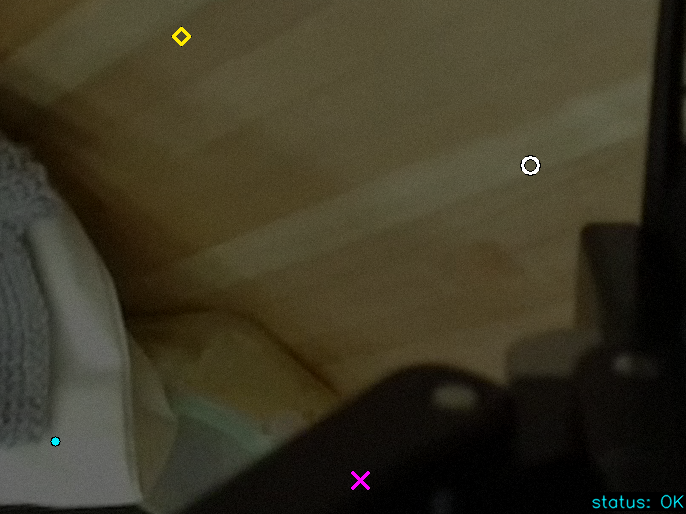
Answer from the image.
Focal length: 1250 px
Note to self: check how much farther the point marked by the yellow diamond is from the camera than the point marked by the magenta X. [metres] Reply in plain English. By about 0.361 m.
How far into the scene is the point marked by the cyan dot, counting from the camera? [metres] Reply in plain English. About 0.581 m from the camera.
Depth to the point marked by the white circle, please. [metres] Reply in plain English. That's 0.468 m.
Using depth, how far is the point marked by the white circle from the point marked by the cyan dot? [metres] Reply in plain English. Around 0.257 m, point to point.
